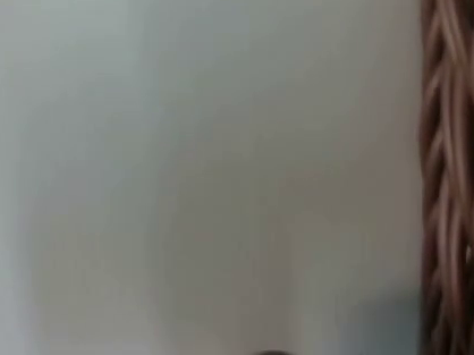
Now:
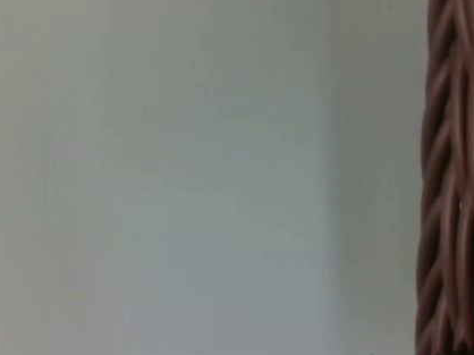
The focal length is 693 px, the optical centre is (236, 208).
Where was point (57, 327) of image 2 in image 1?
out of view
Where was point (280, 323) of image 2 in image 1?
out of view
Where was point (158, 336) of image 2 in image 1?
out of view
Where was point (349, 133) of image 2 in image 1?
out of view
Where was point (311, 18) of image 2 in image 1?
out of view
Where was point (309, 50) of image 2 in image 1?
out of view
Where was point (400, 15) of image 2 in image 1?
out of view
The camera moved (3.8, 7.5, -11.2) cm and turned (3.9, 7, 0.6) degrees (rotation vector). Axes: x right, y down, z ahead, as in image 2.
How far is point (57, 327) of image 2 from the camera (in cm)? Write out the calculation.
Same point in image 1: out of view, so can't triangulate
Depth by eye ~ 24.8 cm
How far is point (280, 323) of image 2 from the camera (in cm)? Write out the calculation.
Same point in image 1: out of view, so can't triangulate
Depth by eye ~ 28.3 cm
